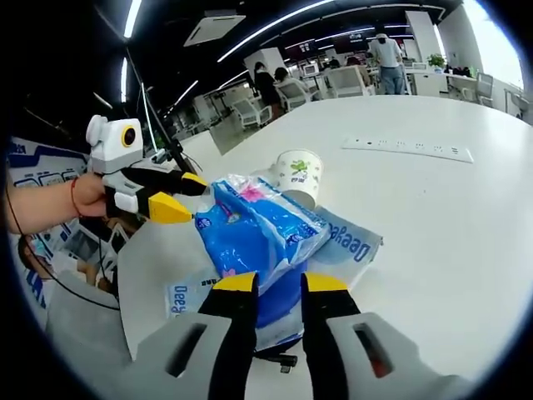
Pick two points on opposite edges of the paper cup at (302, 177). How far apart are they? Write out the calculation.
True size ≈ 6.1 cm
Opposite edges: (275, 173), (319, 181)
Apparent size = √((319 - 275)² + (181 - 173)²) = 45 px
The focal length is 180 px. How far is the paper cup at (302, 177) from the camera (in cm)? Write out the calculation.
Distance from the camera = focal length · true size / apparent size = 180 · 6.1 / 45 = 24.4 cm
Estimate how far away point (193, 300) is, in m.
0.150
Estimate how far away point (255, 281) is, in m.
0.095
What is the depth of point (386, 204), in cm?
19.4
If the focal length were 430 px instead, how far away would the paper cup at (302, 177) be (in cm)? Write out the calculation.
Distance from the camera = focal length · true size / apparent size = 430 · 6.1 / 45 = 58.3 cm
